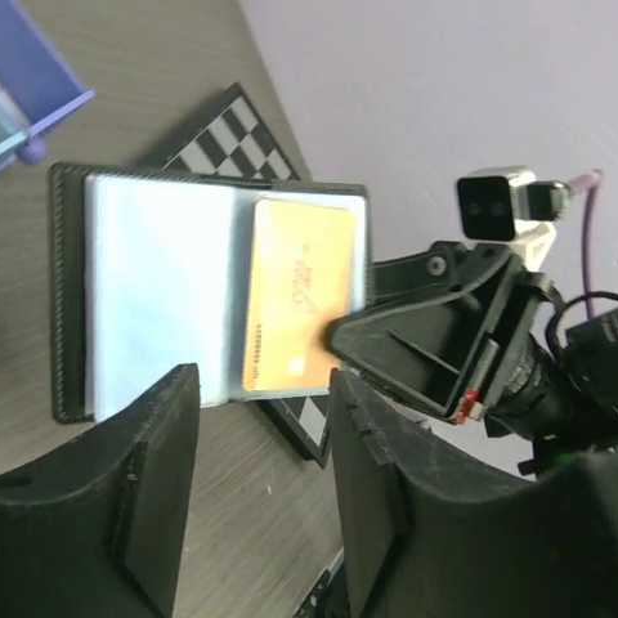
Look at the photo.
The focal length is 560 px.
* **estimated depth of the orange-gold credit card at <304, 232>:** 254 mm
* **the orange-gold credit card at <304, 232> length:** 86 mm
